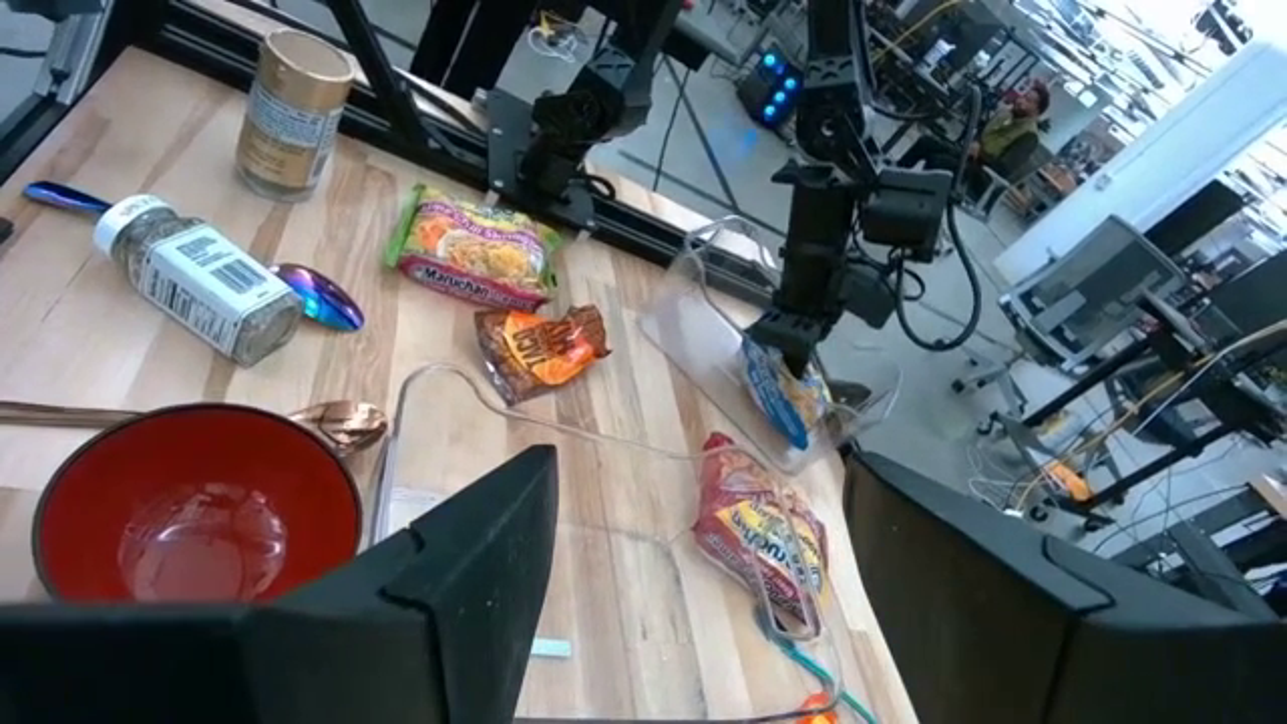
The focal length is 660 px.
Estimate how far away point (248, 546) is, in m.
0.302
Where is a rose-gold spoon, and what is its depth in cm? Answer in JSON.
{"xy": [350, 423], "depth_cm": 38.3}
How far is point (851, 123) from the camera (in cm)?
54.5
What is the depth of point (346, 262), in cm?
50.2
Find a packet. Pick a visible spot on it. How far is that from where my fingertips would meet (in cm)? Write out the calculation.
Where the fingertips would meet: pixel (707, 476), depth: about 10.9 cm
Packet: pixel (467, 248), depth: about 54.0 cm
Forward = object depth - fingertip depth = 54.0 - 10.9 = 43.1 cm
Right of the fingertips: about -15.7 cm
Down from the fingertips: about -11.5 cm
Straight-line distance = sqrt(forward^2 + right^2 + down^2) = sqrt(43.1^2 + (-15.7)^2 + (-11.5)^2) = 47.3 cm
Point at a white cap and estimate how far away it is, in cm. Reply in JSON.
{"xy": [135, 204], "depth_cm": 37.2}
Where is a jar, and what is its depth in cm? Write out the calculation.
Position in the image: (198, 278)
Edges: (169, 312), (226, 237)
Span in the image = sqrt((226 - 169)^2 + (312 - 237)^2) = 94 px
Physical span: about 5.5 cm
Depth = focal length * physical span / span in the image = 660 * 5.5 / 94 = 38.6 cm
